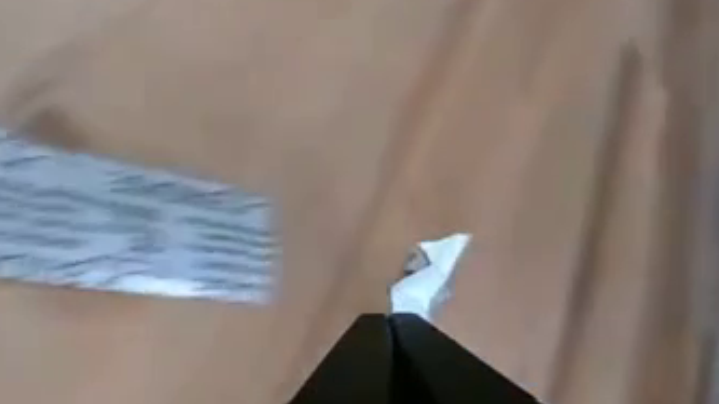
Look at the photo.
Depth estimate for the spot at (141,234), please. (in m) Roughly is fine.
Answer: 0.15 m
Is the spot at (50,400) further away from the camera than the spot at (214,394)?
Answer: Nope
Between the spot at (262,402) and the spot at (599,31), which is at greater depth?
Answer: The spot at (599,31)
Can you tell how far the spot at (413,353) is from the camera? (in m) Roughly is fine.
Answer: 0.09 m
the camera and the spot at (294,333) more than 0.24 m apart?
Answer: Nope
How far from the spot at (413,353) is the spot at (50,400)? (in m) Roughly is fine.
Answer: 0.08 m
